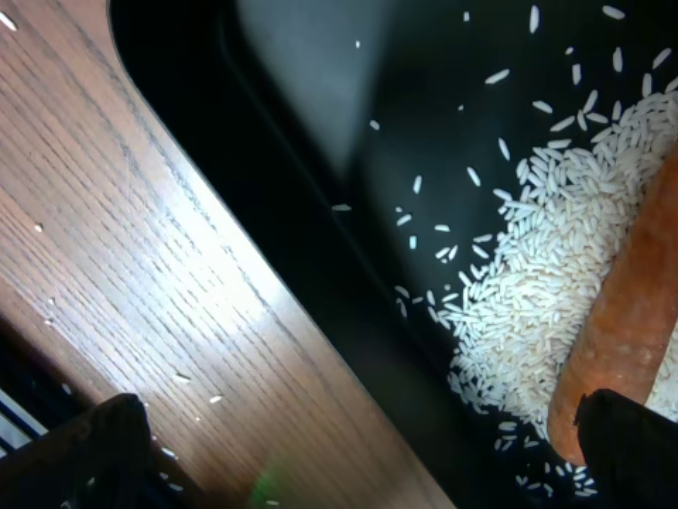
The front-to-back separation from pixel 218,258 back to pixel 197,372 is 2.8 cm.
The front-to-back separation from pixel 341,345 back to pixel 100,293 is 5.8 cm.
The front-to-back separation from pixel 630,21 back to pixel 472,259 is 3.8 cm.
